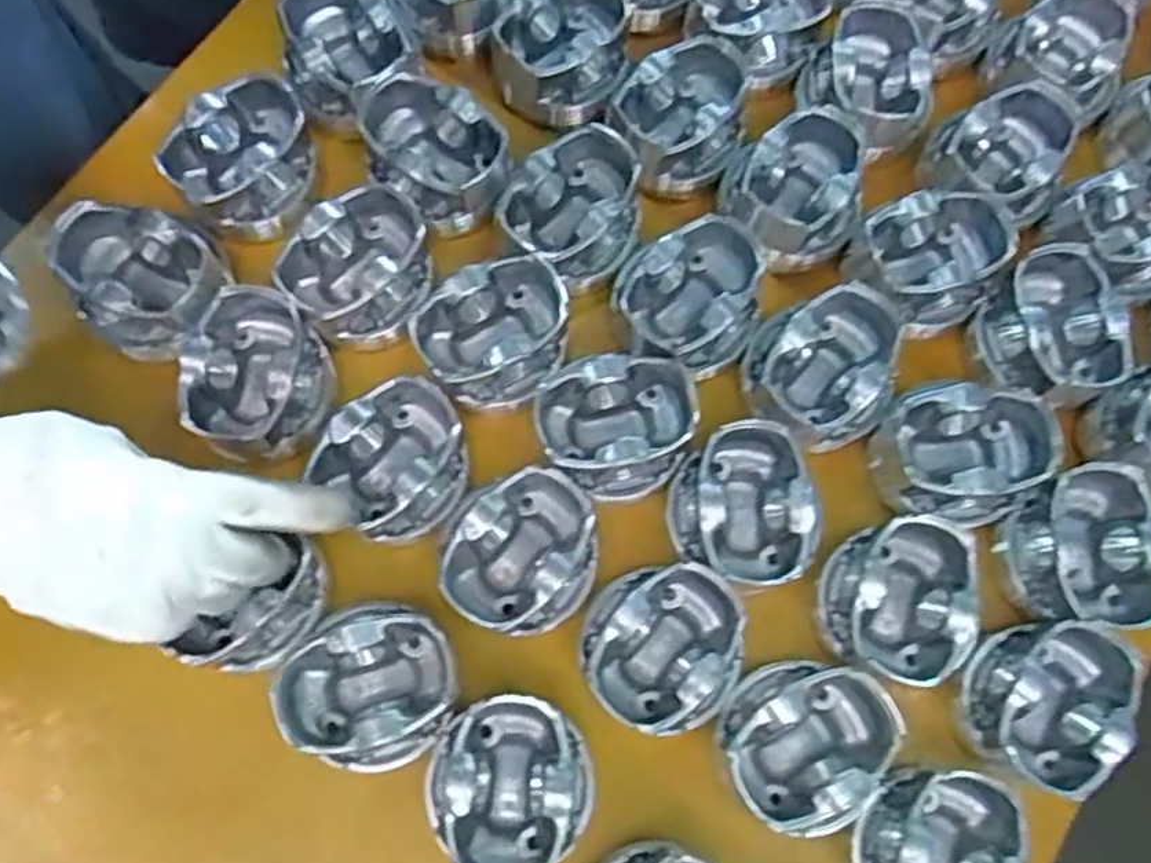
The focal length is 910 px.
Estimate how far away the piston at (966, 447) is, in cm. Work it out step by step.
Endpoints: (868, 454), (1065, 454)
Real size: about 10.7 cm
Apparent size = 1065 - 868 = 197 px
Depth = focal length * real size / apparent size = 910 * 10.7 / 197 = 49.4 cm
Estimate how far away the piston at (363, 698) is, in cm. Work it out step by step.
Endpoints: (269, 689), (458, 689)
Real size: about 9.0 cm
Apparent size = 458 - 269 = 189 px
Depth = focal length * real size / apparent size = 910 * 9.0 / 189 = 43.3 cm
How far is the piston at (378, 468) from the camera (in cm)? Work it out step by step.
Endpoints: (460, 420), (357, 527)
Real size: about 7.6 cm
Apparent size = sqrt((460 - 357)^2 + (527 - 420)^2) = 149 px
Depth = focal length * real size / apparent size = 910 * 7.6 / 149 = 46.4 cm
